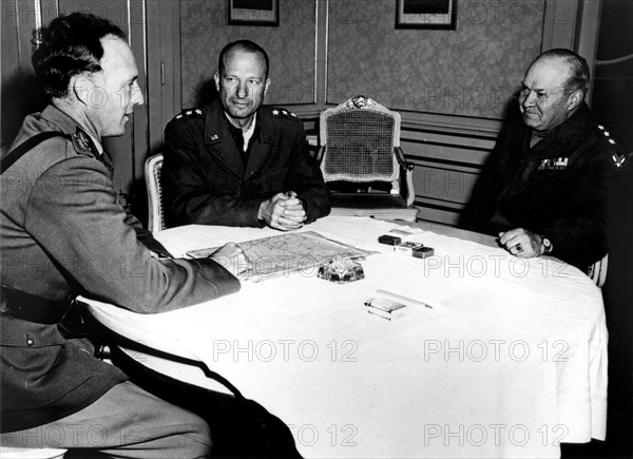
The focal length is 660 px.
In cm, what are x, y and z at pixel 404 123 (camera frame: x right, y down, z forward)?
(77, -92, 575)

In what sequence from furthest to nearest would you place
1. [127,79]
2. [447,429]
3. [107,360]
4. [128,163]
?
[128,163], [107,360], [127,79], [447,429]

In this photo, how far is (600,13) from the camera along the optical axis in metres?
4.44

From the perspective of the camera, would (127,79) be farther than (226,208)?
No

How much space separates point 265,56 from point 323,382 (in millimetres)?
2042

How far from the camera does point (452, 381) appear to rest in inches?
57.2

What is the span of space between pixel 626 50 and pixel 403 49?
1.97 m

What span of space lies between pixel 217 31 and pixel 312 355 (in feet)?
14.0

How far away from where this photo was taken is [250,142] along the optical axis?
10.5 feet

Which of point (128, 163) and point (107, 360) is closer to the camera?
point (107, 360)

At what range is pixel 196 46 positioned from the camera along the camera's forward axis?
5145 millimetres

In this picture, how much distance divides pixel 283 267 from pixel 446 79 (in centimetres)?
388

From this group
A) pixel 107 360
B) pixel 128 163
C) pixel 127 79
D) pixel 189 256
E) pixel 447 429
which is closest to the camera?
pixel 447 429

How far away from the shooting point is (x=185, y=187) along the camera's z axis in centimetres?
294

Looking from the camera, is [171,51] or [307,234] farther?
[171,51]

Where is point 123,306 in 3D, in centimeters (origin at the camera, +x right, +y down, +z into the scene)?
(-49, 20, 168)

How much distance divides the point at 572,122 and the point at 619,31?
71.8 inches

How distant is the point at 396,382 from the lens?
143 cm

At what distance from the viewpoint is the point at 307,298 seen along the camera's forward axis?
5.81ft

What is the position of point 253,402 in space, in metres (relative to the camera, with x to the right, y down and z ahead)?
(-0.15, 0.41, 1.54)

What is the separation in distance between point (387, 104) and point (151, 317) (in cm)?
454

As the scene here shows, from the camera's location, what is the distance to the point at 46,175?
1.55 m

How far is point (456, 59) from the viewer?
5367 millimetres
